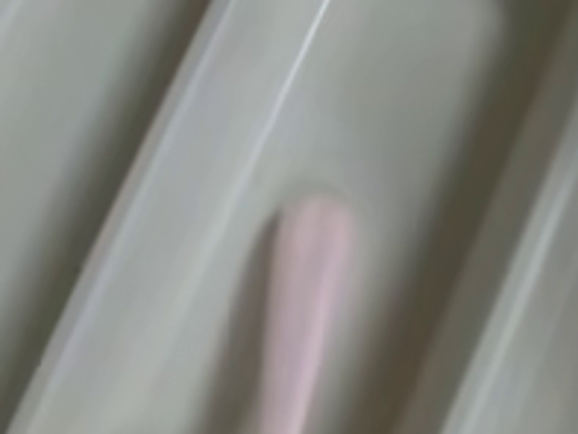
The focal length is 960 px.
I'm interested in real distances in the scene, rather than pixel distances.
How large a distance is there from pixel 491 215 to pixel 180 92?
9.8 centimetres

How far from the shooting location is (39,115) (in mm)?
322

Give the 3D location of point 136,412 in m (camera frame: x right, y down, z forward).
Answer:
(-0.048, 0.061, 0.295)

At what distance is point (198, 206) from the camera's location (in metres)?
0.30

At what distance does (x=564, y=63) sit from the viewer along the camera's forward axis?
28.3cm

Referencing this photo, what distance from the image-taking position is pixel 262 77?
305 mm

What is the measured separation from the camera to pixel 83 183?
312 millimetres

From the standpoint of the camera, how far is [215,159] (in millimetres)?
297

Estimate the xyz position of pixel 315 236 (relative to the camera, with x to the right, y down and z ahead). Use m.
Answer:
(0.008, 0.006, 0.297)

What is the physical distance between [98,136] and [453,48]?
11.9cm

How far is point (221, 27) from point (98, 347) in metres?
0.10

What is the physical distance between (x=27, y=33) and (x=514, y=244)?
0.613 feet

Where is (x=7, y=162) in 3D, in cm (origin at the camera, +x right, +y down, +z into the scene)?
(-9.6, -1.8, 32.0)

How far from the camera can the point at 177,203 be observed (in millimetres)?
285

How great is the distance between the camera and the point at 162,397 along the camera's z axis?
0.969 ft

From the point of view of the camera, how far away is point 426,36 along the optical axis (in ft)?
1.02

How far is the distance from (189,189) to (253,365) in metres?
0.06
